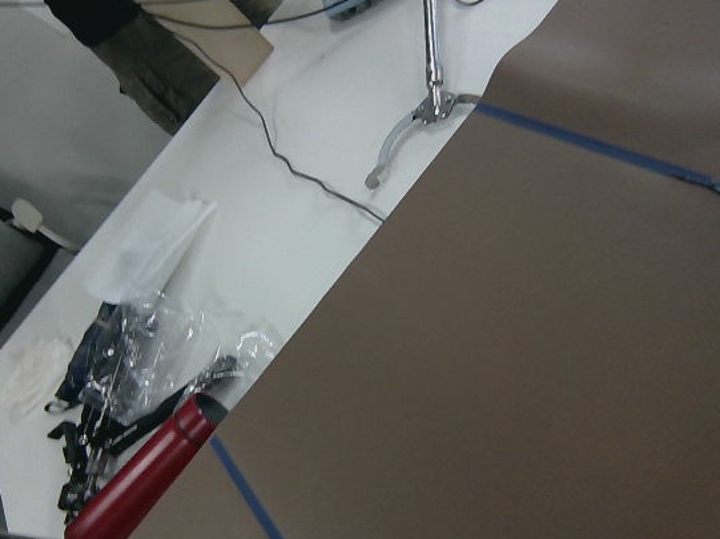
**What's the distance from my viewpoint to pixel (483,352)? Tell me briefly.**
Close to 40.1 centimetres.

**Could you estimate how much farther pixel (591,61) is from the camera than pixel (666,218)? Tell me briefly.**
I'd say 8.6 centimetres.

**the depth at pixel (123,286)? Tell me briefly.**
About 86.5 centimetres.

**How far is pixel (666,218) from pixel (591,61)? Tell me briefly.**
Around 15.2 centimetres, point to point.

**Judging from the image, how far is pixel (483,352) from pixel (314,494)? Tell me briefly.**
It comes to 15.3 centimetres.

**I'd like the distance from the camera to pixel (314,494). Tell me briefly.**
It's roughly 42.4 centimetres from the lens.

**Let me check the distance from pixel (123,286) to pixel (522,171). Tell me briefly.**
My estimate is 61.7 centimetres.

